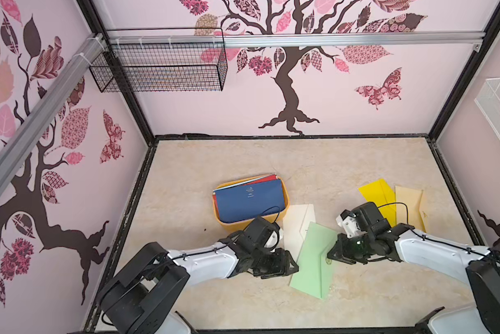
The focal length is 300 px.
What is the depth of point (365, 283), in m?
0.865
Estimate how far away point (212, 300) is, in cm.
83.7
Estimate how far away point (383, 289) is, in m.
0.855
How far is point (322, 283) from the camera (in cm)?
84.5
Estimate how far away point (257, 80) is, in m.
1.095
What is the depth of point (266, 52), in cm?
101.8
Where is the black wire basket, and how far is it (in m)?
(114, 70), 1.000 m
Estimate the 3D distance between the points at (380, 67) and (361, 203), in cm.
47.9
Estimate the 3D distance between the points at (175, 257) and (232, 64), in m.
0.750
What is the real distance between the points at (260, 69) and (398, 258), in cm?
76.0
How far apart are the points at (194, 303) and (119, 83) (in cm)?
76.4
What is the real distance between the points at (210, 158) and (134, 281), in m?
0.726
